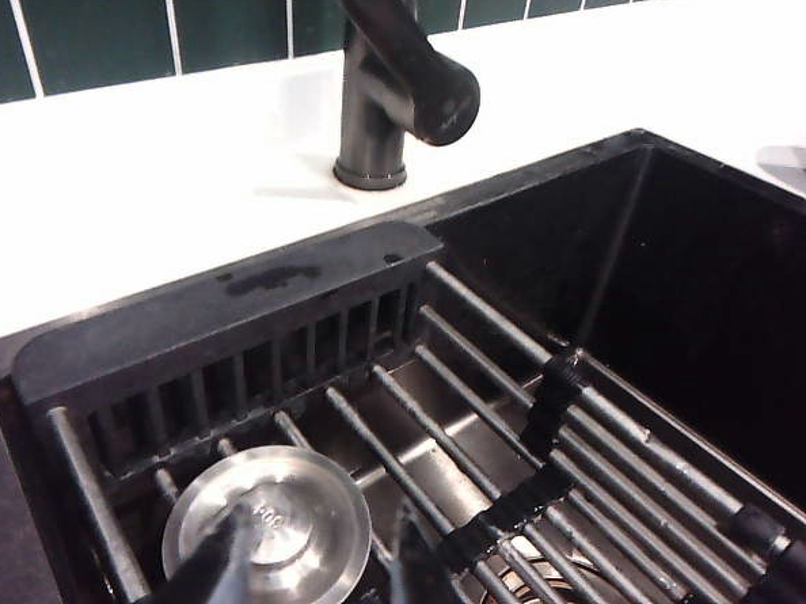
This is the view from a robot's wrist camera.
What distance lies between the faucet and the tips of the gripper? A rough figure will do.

Around 26 cm, I'd say.

